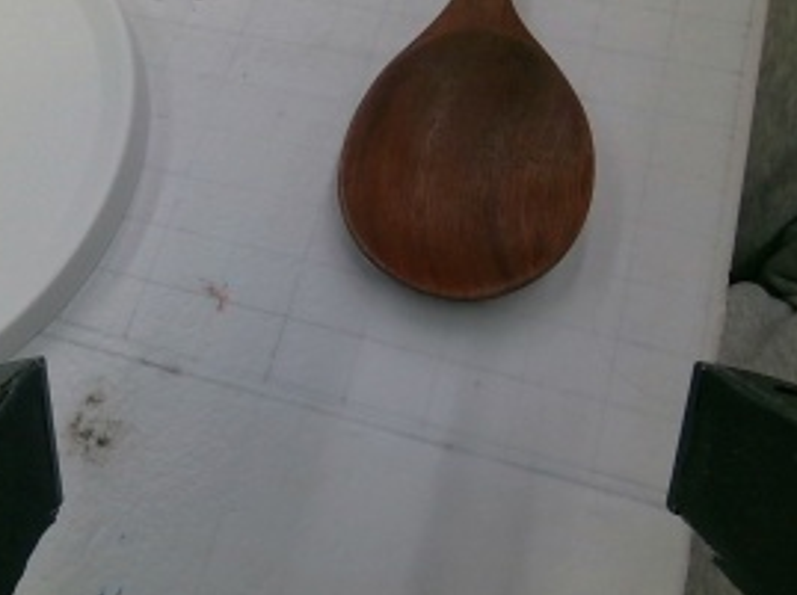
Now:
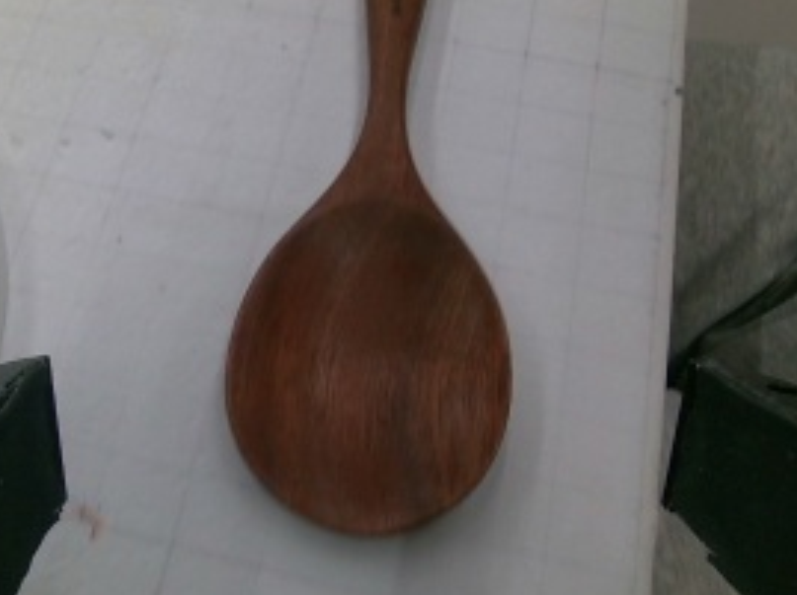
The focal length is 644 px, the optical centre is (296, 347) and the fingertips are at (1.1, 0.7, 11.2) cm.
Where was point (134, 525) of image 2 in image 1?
[255, 301]
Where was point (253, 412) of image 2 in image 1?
[362, 204]
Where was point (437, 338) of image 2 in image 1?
[526, 149]
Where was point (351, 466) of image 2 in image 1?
[446, 249]
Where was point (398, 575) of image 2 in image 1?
[485, 347]
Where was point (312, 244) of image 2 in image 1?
[418, 67]
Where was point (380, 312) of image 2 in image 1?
[476, 125]
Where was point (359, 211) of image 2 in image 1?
[460, 40]
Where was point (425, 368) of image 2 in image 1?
[514, 173]
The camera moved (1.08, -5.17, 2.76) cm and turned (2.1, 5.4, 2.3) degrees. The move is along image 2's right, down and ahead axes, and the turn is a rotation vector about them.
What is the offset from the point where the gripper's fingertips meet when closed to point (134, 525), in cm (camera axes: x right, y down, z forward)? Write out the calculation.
In image 1: (255, 301)
Lens distortion: small
Without the rotation = (255, 301) rotated by (-2.1, -5.4, -2.3) degrees = (192, 327)
Disparity in y = 327 - 525 = -198 px
Pixels from centre = 327 - 347 = -20 px
Depth = (focal length * move down - pixels from centre * move ahead) / disparity = (644 * (-5.17) - (-20) * 2.76) / (-198) = (-3329.48 - (-55.2)) / (-198) = -3274.28 / (-198) = 16.5 cm
Right of the camera = (x - centre x) * depth / focal length = (134 - 296) * 16.5 / 644 = -4.2 cm
Down from the camera = (y - centre y) * depth / focal length = (525 - 347) * 16.5 / 644 = 4.6 cm
Offset = (right, down, depth) - fingertips = (-4.2, 4.6, 16.5) - (1.1, 0.7, 11.2) = (-5.3, 3.9, 5.3) cm
Between the fingers? no
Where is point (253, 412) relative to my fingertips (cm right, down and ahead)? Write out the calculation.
In image 1: (362, 204)
Lens distortion: small
Without the rotation = (362, 204) rotated by (-2.1, -5.4, -2.3) degrees = (296, 228)
Disparity in y = 228 - 412 = -184 px
Pixels from centre = 228 - 347 = -119 px
Depth = (focal length * move down - pixels from centre * move ahead) / disparity = (644 * (-5.17) - (-119) * 2.76) / (-184) = (-3329.48 - (-328.44)) / (-184) = -3001.04 / (-184) = 16.3 cm
Right of the camera = (x - centre x) * depth / focal length = (253 - 296) * 16.3 / 644 = -1.1 cm
Down from the camera = (y - centre y) * depth / focal length = (412 - 347) * 16.3 / 644 = 1.6 cm
Offset = (right, down, depth) - fingertips = (-1.1, 1.6, 16.3) - (1.1, 0.7, 11.2) = (-2.2, 0.9, 5.1) cm
Between the fingers? no
